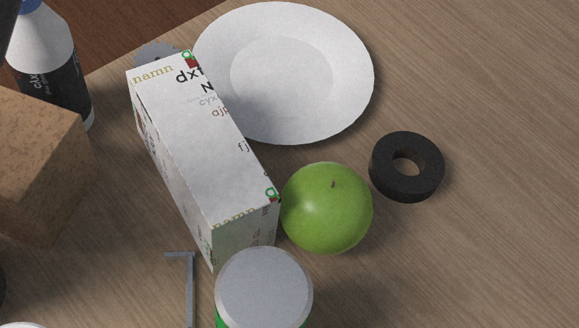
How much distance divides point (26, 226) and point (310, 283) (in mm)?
242

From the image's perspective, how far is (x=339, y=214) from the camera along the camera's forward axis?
502 mm

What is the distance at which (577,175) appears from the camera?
24.72 inches

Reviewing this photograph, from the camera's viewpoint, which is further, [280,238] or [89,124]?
[89,124]

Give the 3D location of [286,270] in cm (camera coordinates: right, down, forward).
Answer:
(-0.2, 7.1, 41.7)

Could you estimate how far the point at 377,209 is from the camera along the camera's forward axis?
23.12 inches

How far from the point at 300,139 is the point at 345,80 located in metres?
0.096

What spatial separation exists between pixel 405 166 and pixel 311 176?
13.9cm

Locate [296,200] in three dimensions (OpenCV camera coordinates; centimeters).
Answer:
(0.6, 3.0, 51.1)

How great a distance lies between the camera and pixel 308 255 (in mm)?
556

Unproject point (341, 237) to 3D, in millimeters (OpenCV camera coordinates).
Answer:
(42, 60, 508)

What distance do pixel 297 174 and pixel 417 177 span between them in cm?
12.9

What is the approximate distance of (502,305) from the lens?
548mm

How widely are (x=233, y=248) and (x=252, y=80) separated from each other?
20.8 cm

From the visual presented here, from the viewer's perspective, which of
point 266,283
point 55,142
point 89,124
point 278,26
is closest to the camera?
point 266,283

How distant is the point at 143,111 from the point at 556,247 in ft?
1.309

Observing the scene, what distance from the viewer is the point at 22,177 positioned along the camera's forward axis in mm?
468

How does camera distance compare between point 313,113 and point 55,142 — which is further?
point 313,113

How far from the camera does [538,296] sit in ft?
1.821

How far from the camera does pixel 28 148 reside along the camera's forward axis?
1.580 feet

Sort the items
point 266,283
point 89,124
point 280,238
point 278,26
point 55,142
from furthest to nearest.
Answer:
point 278,26 → point 89,124 → point 280,238 → point 55,142 → point 266,283

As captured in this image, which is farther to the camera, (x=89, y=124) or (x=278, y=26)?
(x=278, y=26)

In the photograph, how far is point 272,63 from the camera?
665mm
